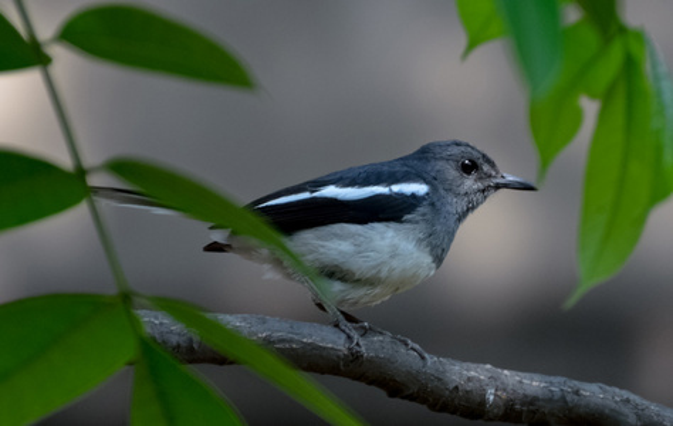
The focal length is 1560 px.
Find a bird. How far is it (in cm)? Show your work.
Position in the image: (369, 220)
Opposite edges: (97, 195), (531, 186)
Size in the image = sqrt((531 - 97)^2 + (195 - 186)^2) = 434 px
True size: about 18.3 cm
Depth = focal length * true size / size in the image = 1560 * 18.3 / 434 = 65.8 cm
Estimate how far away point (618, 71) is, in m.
0.389
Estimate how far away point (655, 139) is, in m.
0.380
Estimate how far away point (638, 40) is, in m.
0.384
